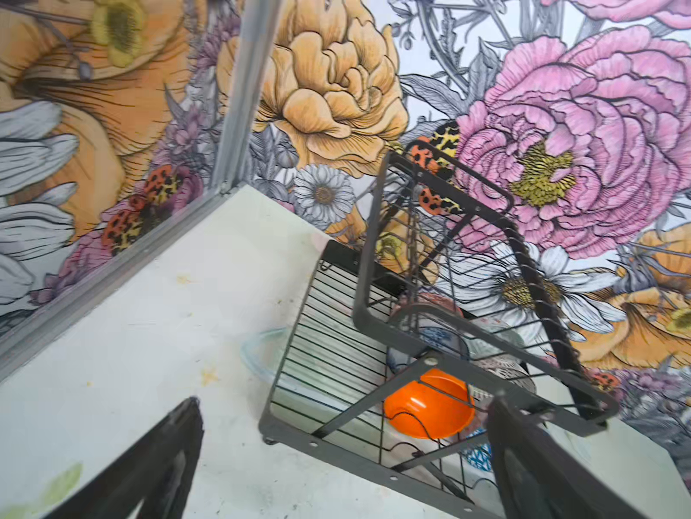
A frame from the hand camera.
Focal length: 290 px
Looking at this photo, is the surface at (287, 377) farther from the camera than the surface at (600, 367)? no
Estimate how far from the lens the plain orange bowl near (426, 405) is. roughly 40 cm
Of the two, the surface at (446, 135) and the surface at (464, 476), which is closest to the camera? the surface at (464, 476)
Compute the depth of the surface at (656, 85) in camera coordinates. roughly 36 cm
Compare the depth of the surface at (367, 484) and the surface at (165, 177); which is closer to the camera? the surface at (367, 484)
